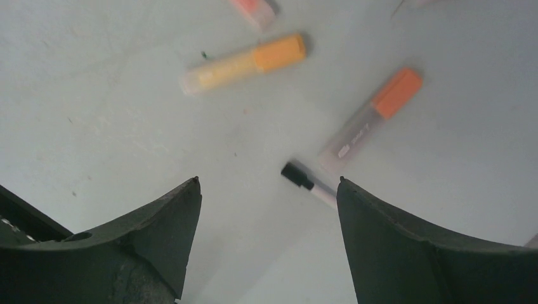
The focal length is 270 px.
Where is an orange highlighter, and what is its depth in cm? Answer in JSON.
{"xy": [402, 87], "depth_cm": 23.4}
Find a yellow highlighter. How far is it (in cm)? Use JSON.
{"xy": [277, 54], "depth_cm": 23.7}
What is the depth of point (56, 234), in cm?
31.3
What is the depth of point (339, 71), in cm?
25.1
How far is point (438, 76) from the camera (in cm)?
24.5
